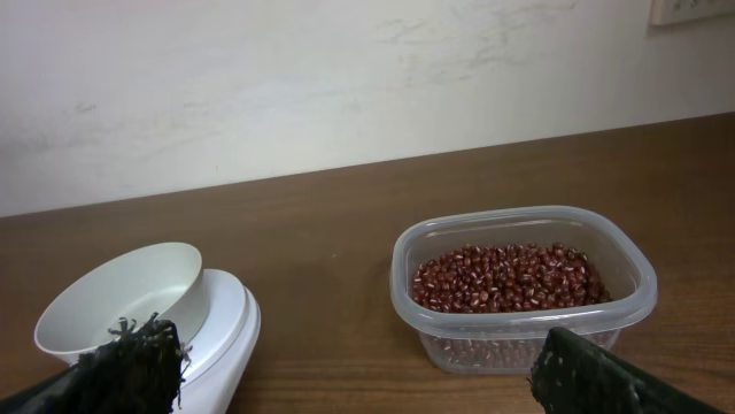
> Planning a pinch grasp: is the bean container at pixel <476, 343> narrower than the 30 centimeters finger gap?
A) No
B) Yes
B) Yes
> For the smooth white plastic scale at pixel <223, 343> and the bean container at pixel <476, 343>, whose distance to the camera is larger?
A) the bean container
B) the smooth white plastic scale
B) the smooth white plastic scale
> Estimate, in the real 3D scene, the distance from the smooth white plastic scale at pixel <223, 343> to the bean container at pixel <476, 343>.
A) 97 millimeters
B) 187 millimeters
B) 187 millimeters
